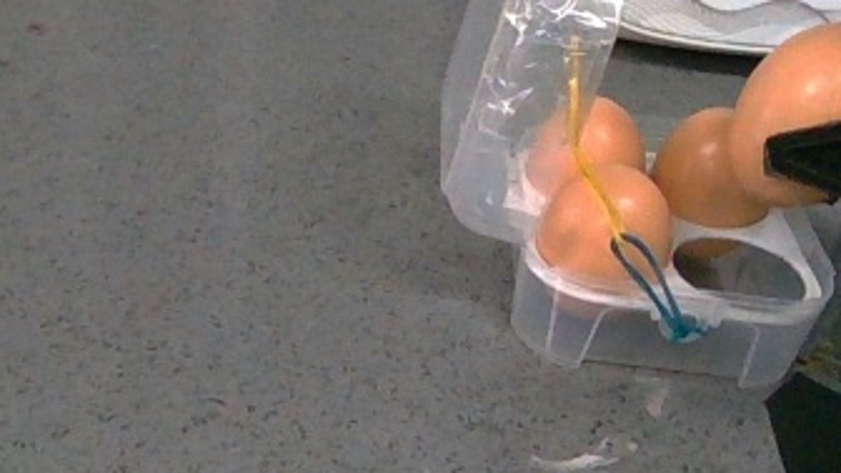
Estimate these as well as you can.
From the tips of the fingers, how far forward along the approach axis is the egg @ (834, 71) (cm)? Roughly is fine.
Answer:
Approximately 19 cm
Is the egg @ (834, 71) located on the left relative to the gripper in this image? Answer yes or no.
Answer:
No
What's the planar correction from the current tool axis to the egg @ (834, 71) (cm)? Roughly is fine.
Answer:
15 cm to the right, 5 cm down
